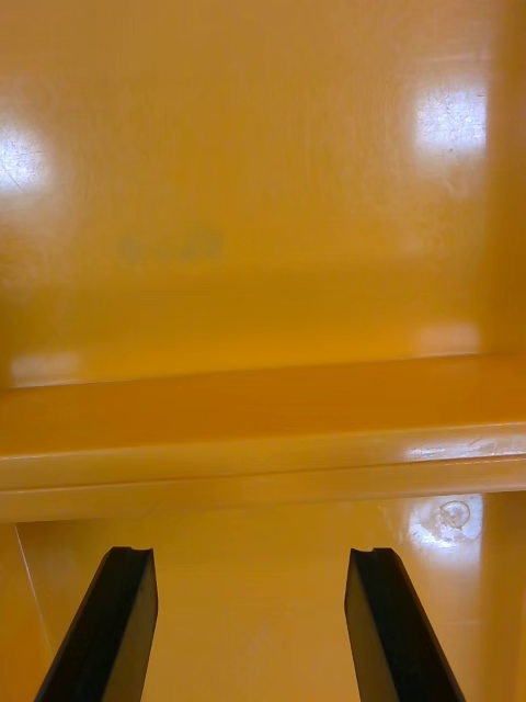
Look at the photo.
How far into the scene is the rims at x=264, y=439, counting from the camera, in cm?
The depth is 16.4 cm.
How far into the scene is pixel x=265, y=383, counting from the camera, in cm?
The depth is 21.1 cm.
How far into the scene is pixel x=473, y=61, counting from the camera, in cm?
The depth is 18.4 cm.
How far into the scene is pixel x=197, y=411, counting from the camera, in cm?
The depth is 18.8 cm.
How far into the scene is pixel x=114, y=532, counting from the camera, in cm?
The depth is 25.4 cm.
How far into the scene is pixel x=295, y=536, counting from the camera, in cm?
The depth is 25.3 cm.
